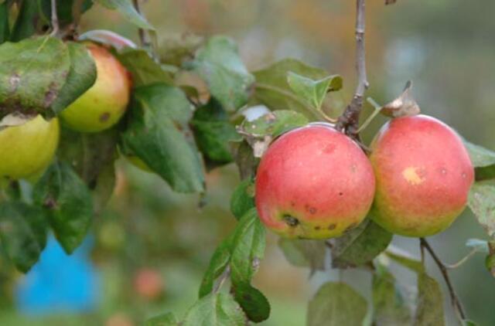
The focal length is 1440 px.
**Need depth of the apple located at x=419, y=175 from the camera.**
roughly 81.7 cm

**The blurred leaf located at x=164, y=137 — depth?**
roughly 96.7 cm

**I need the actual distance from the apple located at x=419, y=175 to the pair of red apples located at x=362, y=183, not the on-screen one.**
roughly 3.9 cm

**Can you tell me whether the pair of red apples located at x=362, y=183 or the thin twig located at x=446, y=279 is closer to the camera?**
the pair of red apples

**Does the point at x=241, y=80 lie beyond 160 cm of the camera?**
no

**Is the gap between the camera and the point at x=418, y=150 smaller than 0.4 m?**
no

